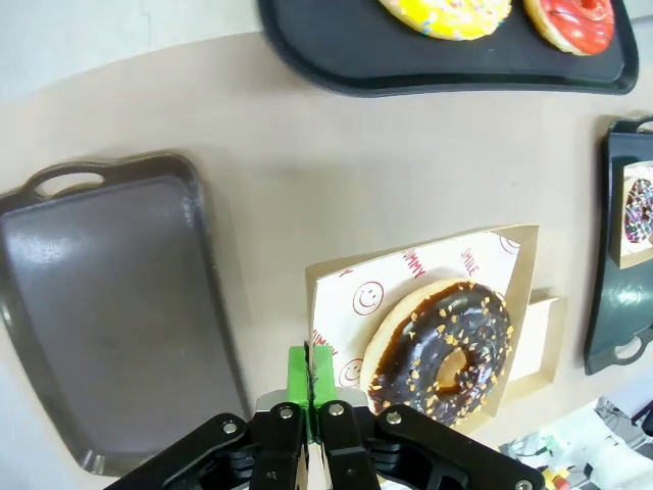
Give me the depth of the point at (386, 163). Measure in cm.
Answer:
35.6 centimetres
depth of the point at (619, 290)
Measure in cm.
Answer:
42.7 centimetres
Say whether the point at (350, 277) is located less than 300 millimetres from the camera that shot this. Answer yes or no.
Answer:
yes
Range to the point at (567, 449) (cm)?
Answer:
63.3 centimetres
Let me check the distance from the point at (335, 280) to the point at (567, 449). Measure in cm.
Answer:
87.0 centimetres
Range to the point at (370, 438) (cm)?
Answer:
9.4 centimetres
